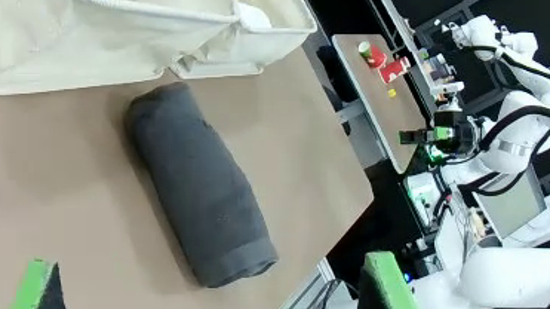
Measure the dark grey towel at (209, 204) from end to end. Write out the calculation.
Physical size ~ 20.0 cm
Edges: (155, 89), (244, 277)
Apparent size = sqrt((244 - 155)**2 + (277 - 89)**2) = 208 px
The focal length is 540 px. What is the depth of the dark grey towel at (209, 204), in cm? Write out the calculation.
Distance from the camera = focal length * physical size / apparent size = 540 * 20.0 / 208 = 51.9 cm
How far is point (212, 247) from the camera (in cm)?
49.8
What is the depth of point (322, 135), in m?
1.030
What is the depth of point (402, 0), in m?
4.037
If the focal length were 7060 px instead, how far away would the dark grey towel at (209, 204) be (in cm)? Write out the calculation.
Distance from the camera = focal length * physical size / apparent size = 7060 * 20.0 / 208 = 678.8 cm
